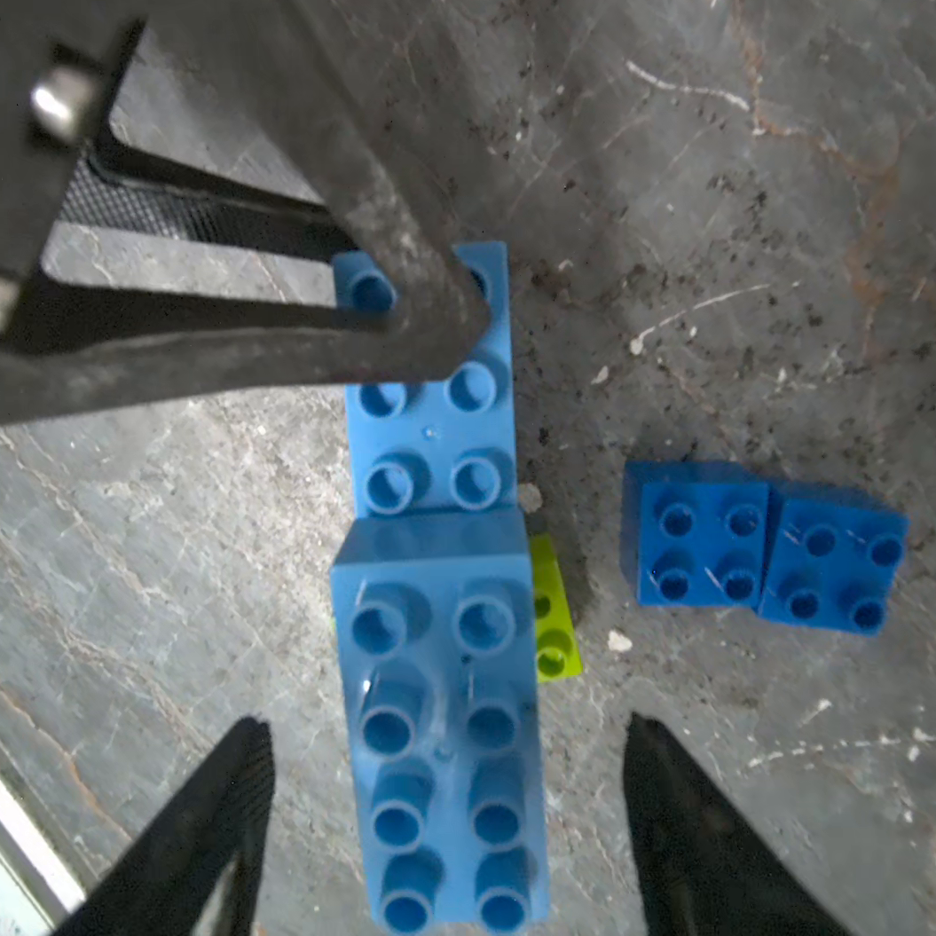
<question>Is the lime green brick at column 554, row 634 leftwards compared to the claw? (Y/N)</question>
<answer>N.</answer>
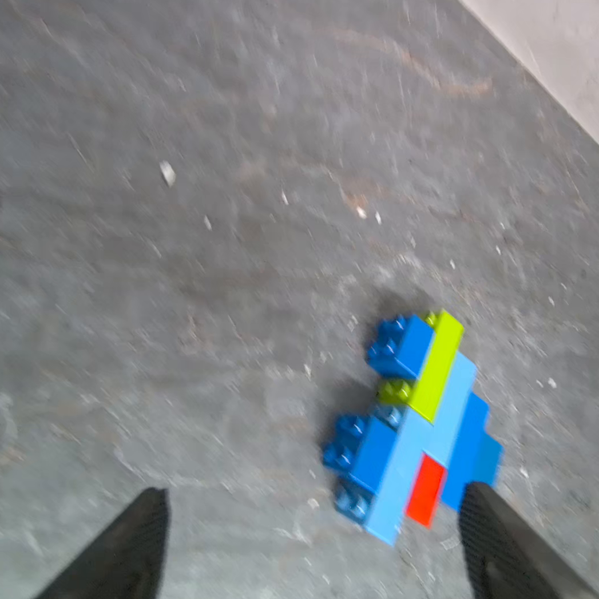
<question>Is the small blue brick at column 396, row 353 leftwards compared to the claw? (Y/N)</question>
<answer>N.</answer>
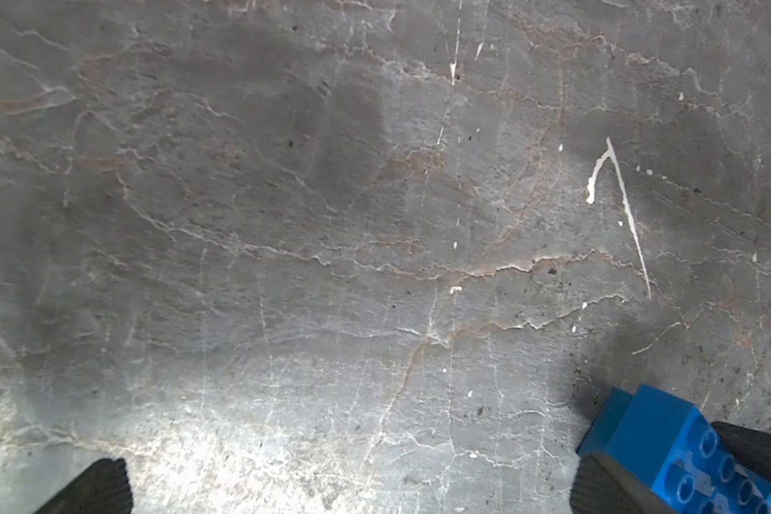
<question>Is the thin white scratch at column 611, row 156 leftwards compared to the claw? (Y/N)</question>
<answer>N.</answer>
